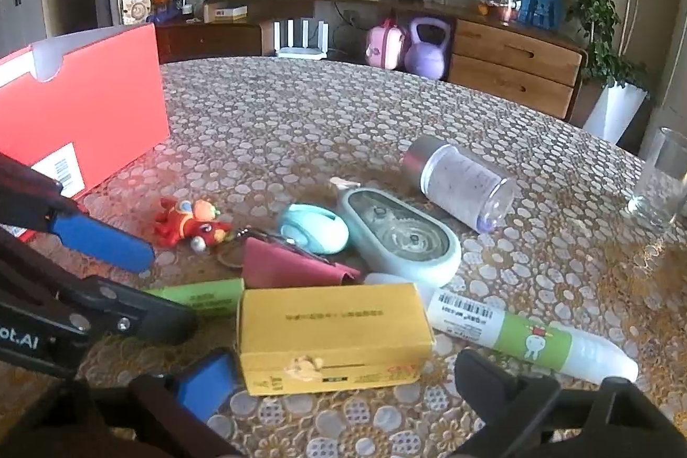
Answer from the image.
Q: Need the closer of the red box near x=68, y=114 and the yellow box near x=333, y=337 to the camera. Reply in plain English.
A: The yellow box, by the look of it.
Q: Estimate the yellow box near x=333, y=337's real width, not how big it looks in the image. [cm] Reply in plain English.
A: Best guess: 4.1 cm.
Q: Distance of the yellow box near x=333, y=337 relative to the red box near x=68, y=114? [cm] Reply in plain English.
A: The distance is about 23.9 cm.
